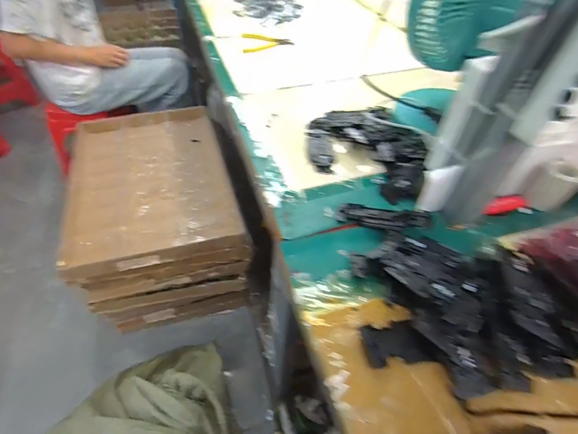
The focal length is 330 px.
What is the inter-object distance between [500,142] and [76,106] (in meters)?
1.356

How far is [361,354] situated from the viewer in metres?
0.368

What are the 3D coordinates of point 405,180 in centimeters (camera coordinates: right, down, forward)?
(17.3, -5.6, 53.0)

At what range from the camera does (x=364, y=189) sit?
0.545 m

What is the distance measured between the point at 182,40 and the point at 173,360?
1491mm

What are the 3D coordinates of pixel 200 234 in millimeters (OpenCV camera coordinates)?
(-239, 46, 874)

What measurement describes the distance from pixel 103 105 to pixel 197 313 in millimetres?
893

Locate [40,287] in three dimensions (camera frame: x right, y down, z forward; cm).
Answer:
(-91.4, 25.7, 113.3)

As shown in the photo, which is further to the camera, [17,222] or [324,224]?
[17,222]

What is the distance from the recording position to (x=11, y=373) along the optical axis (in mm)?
980

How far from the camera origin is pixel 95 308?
891 mm

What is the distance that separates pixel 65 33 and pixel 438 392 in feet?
4.723

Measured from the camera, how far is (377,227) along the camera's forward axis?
48.2 centimetres

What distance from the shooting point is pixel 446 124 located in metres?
0.478

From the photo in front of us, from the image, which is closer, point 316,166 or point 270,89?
point 316,166

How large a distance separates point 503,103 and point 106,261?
30.69 inches

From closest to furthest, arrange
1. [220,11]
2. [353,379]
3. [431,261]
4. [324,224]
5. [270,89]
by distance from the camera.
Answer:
1. [353,379]
2. [431,261]
3. [324,224]
4. [270,89]
5. [220,11]

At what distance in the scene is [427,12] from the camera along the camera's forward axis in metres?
0.537

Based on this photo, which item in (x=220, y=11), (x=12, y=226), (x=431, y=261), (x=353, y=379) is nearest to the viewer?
(x=353, y=379)

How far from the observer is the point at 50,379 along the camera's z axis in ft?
3.285

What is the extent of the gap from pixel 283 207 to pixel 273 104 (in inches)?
12.67

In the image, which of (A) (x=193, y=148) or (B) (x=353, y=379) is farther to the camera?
(A) (x=193, y=148)

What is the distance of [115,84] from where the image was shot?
4.046 ft
